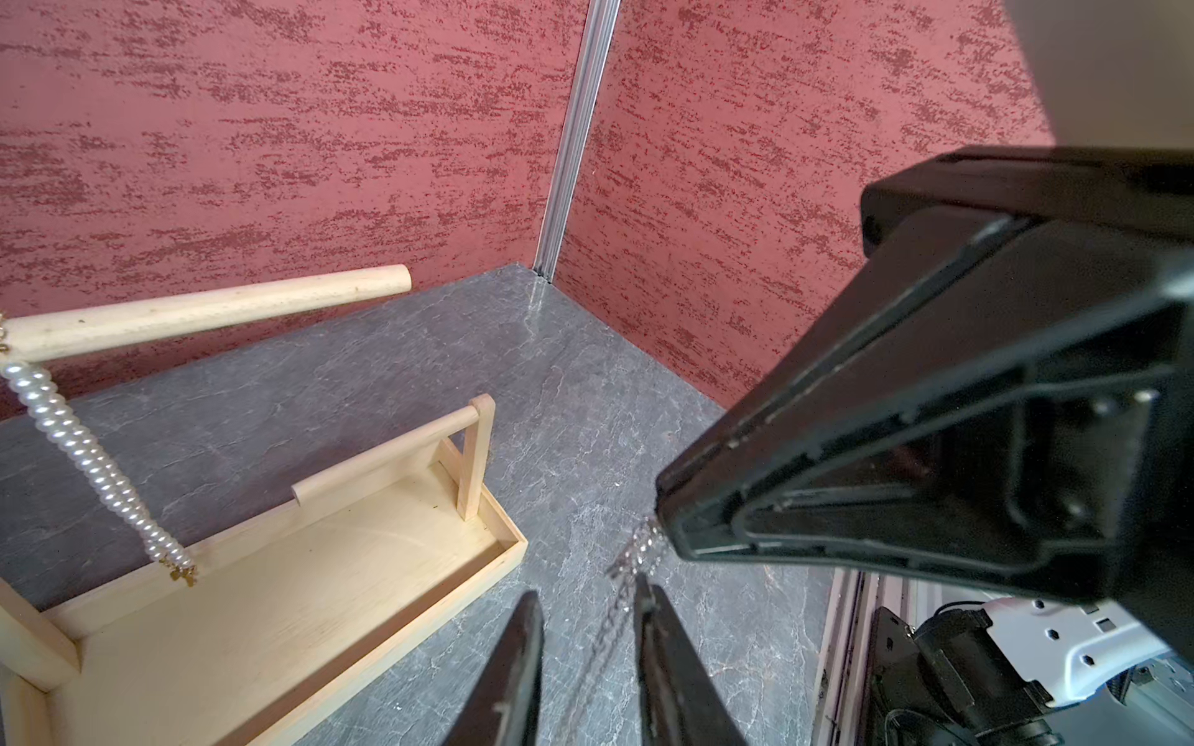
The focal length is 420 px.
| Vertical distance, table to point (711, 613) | 0.00 meters. |
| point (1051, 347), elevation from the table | 0.39 meters. |
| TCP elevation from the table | 0.31 meters. |
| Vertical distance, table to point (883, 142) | 0.40 meters. |
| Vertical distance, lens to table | 0.41 meters. |
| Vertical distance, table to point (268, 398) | 0.00 meters. |
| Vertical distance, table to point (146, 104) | 0.24 meters. |
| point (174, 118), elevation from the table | 0.23 meters. |
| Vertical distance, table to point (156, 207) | 0.16 meters. |
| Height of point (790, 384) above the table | 0.37 meters. |
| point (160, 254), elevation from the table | 0.12 meters. |
